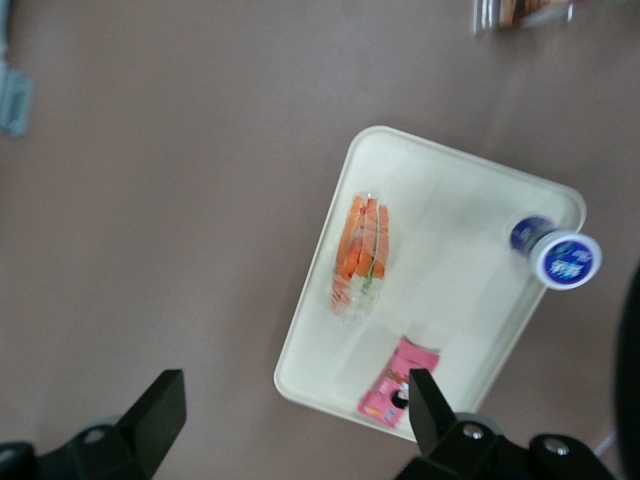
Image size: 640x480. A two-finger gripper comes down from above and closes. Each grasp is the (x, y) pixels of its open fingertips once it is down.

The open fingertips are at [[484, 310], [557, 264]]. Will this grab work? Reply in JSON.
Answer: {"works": false, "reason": "finger_hits_object"}

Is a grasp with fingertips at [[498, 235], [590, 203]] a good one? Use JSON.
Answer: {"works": false, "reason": "slips"}

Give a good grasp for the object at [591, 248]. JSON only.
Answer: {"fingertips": [[525, 280], [583, 221]]}

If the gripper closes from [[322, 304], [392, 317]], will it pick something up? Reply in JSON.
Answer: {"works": false, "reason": "slips"}

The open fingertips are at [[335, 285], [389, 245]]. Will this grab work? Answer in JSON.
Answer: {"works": false, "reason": "slips"}

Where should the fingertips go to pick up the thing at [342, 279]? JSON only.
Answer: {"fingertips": [[326, 257], [391, 287]]}

